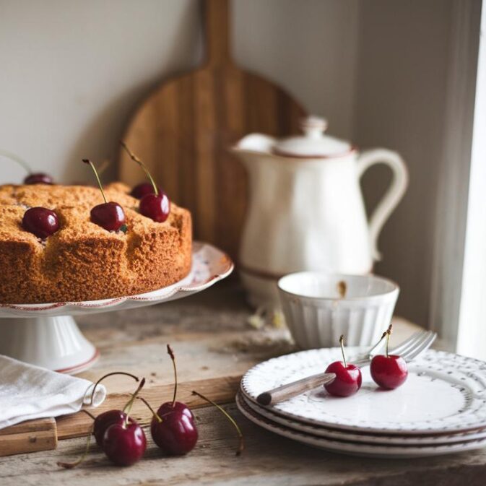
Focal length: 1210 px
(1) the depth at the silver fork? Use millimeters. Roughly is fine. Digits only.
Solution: 798
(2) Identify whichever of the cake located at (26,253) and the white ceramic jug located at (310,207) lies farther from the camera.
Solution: white ceramic jug
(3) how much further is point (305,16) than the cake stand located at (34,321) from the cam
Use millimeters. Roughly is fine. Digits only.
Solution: 242
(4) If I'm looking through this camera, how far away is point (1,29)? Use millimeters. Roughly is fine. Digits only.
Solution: 1072
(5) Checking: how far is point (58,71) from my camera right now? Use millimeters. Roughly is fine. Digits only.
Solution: 1095
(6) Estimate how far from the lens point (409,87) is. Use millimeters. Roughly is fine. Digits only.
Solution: 1063
